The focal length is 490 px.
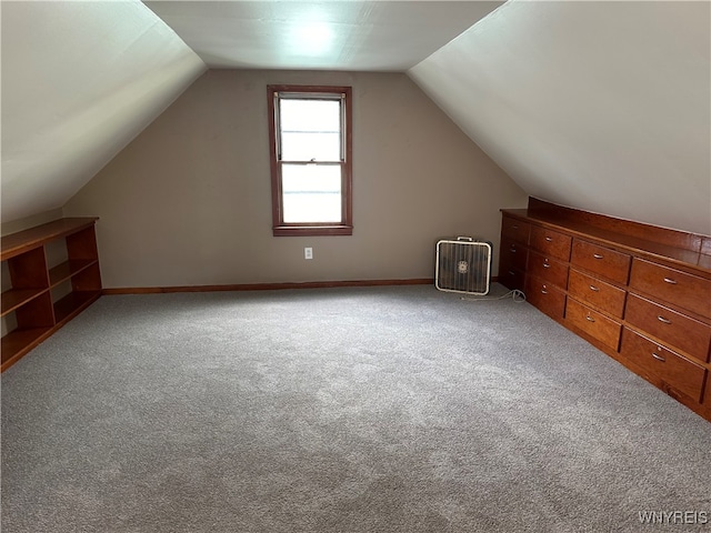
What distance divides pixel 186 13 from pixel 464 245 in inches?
115

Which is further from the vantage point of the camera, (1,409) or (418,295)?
(418,295)

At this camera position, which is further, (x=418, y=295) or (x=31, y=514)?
(x=418, y=295)

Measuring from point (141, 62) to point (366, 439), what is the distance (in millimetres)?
2392

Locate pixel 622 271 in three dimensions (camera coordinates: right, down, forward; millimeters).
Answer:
(1666, 31, 3049)

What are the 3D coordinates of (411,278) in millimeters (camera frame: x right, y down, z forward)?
(551, 115, 4805)

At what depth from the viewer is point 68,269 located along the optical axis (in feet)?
13.4

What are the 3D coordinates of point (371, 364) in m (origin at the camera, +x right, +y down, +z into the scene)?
(0.10, 0.61, 3.03)

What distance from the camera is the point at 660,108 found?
2.10 m

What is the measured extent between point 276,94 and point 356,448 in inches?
126

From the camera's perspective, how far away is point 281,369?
2975 millimetres

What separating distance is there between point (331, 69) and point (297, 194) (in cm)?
114

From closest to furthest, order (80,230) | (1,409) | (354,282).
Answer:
(1,409) < (80,230) < (354,282)

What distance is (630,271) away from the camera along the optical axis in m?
2.98

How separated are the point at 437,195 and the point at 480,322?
1.42m

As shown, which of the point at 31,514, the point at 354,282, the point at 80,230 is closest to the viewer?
the point at 31,514

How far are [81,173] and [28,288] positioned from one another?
98 centimetres

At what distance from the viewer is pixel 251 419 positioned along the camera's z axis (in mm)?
2426

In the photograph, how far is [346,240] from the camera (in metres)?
4.63

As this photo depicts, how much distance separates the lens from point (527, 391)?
2701mm

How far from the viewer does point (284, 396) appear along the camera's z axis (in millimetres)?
2641

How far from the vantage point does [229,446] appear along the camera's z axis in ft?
7.24

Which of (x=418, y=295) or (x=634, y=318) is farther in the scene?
(x=418, y=295)
